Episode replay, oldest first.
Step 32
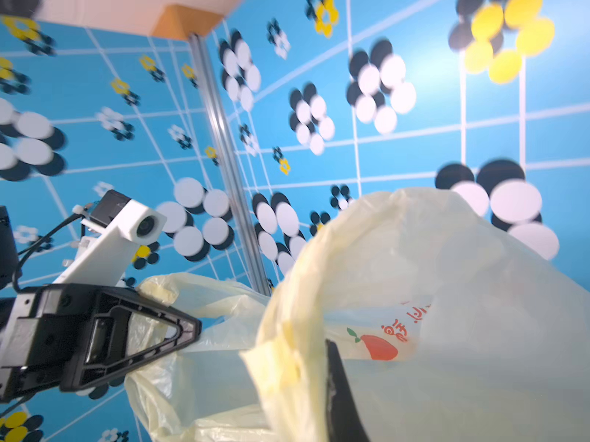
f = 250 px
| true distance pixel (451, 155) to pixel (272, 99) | 412 mm |
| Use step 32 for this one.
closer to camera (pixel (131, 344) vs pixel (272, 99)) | pixel (131, 344) |
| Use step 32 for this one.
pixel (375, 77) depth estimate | 390 mm |
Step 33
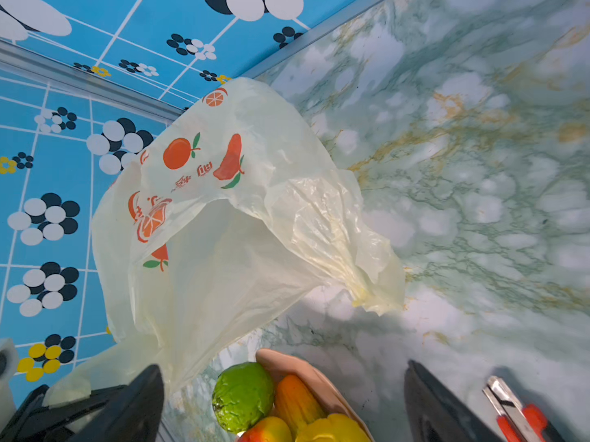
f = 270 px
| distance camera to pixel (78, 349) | 609 mm |
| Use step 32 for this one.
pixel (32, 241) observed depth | 544 mm |
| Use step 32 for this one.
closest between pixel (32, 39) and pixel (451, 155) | pixel (451, 155) |
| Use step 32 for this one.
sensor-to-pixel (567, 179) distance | 257 mm |
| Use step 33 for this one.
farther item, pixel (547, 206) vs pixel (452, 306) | pixel (452, 306) |
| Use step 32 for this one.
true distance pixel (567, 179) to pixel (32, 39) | 907 mm |
